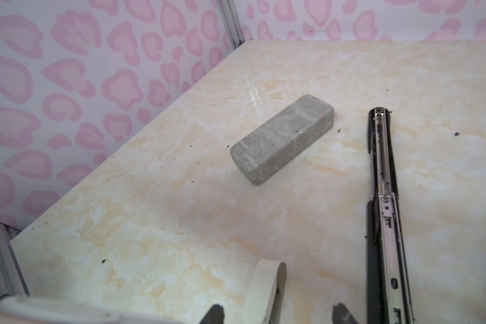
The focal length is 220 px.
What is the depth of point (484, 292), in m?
0.184
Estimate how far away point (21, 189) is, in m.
0.441
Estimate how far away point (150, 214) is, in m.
0.337
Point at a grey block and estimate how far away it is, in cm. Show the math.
Pixel: (278, 141)
Opposite edges: (240, 169), (326, 103)
Apparent span = √((326 − 240)² + (169 − 103)²) = 108 px
True span ≈ 16.1 cm
Depth = focal length × true span ÷ apparent span = 220 × 16.1 ÷ 108 = 32.8 cm
